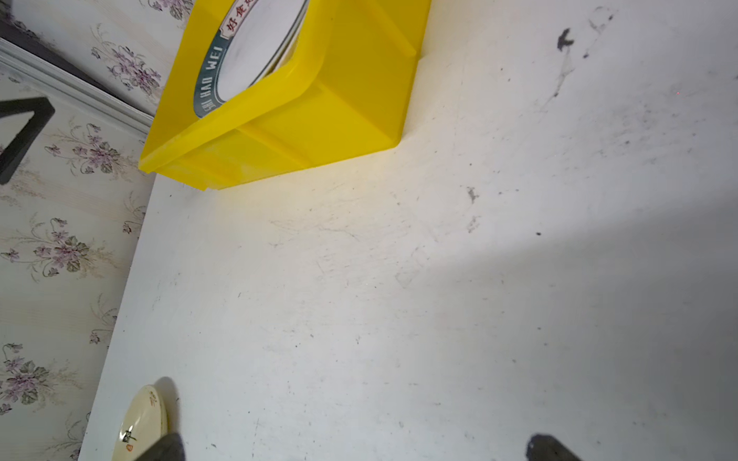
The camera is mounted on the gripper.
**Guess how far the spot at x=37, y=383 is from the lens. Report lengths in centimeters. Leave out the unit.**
60.5

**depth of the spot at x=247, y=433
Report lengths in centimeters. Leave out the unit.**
27.7

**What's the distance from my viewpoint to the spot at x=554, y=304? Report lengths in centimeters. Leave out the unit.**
16.0

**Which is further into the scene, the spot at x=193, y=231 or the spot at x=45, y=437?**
spot at x=45, y=437

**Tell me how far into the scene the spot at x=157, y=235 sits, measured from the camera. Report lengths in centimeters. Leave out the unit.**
64.0

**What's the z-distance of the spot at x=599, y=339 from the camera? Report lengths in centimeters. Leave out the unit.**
14.5

